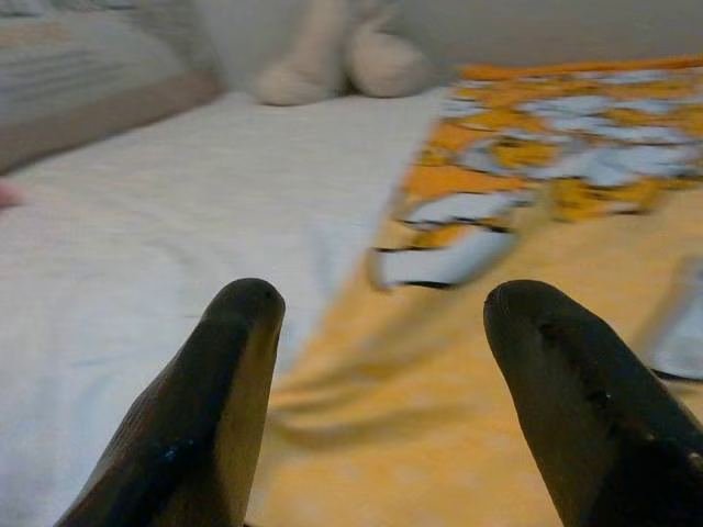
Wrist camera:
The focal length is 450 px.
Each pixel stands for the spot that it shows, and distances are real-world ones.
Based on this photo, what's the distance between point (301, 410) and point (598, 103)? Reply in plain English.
856 mm or so.

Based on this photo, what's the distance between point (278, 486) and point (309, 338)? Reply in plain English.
125 mm or so.

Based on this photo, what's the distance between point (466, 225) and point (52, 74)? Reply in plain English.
977 mm or so.

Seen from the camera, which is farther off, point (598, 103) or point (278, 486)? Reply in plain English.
The more distant is point (598, 103).

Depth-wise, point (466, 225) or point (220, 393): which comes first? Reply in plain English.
Closer: point (220, 393)

